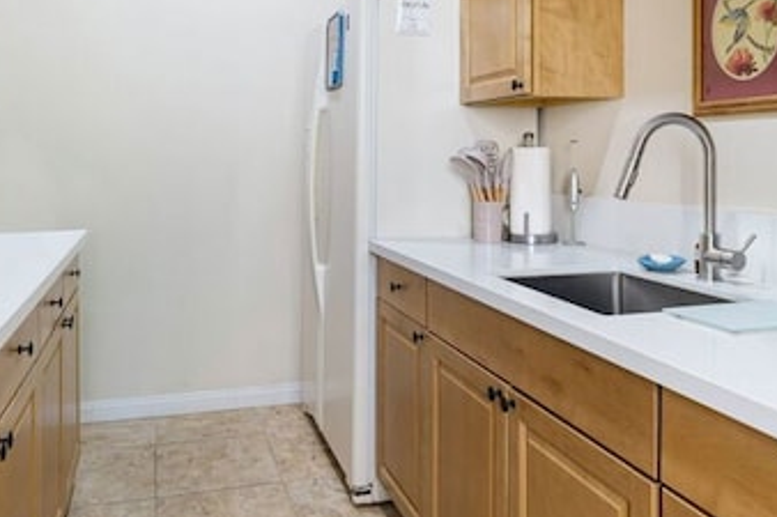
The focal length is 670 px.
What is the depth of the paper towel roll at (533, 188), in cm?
225.2
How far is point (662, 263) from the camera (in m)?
1.698
